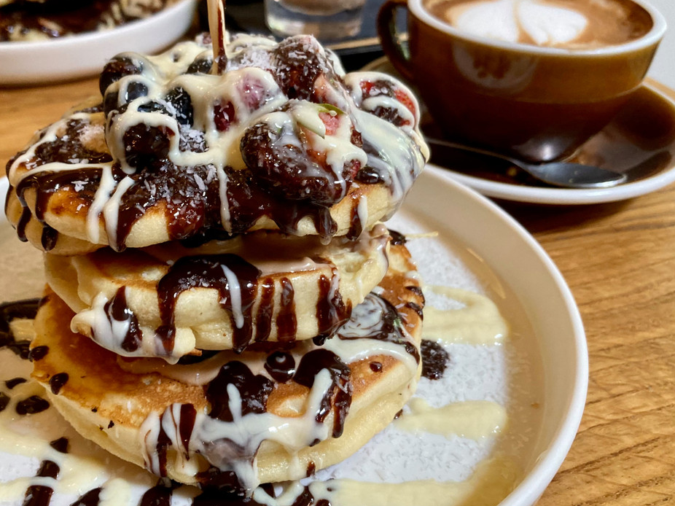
Say the depth of the spot at x=673, y=410. Tell me briefly.
The depth is 11.9 inches.
Say the depth of the metal teaspoon. Tell me briefly.
The depth is 15.5 inches.
Say the depth of the stack of pancake seen at x=226, y=259. Tell me briefly.
The depth is 10.7 inches.
Say the depth of the coffee foam seen at x=538, y=13. Tell me briefly.
The depth is 16.3 inches.
